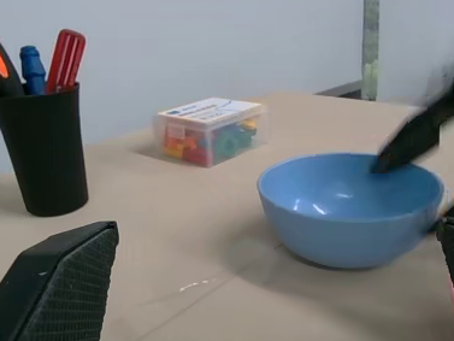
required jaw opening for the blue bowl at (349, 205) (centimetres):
12.0
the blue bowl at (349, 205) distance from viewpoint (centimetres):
40.7
